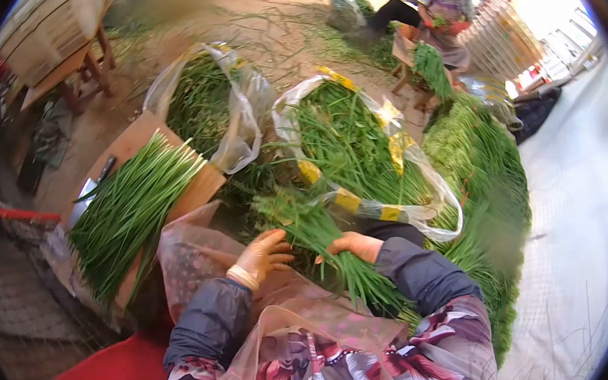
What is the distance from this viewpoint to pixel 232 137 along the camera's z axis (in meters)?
0.749

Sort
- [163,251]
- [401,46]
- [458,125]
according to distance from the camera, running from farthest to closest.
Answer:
[401,46] → [458,125] → [163,251]

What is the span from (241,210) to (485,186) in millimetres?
1088

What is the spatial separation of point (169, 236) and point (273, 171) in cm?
53.0

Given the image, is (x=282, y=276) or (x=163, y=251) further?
(x=282, y=276)

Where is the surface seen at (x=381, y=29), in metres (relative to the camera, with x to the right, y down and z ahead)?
(0.609, -1.251, 1.329)

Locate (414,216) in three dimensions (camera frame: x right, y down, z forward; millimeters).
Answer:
(299, 70, 554)

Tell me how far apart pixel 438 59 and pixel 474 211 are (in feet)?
3.239

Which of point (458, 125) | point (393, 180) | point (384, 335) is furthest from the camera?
point (458, 125)

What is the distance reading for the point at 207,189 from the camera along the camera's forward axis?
531mm

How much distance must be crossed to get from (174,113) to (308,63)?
76.8cm

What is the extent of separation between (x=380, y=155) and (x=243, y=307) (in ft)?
1.834

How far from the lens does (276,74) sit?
1.041 metres

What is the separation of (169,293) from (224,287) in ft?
0.438

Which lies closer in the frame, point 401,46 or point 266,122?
point 266,122

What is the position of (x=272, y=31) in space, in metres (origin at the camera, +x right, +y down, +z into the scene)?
(-0.193, -1.016, 1.165)

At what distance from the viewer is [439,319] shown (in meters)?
0.234

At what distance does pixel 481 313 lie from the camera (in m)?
0.206

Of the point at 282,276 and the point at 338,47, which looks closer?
the point at 282,276

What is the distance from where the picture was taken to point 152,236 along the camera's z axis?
1.421ft

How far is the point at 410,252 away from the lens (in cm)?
33.8

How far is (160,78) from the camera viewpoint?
2.161 ft

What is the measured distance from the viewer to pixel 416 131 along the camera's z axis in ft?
4.142
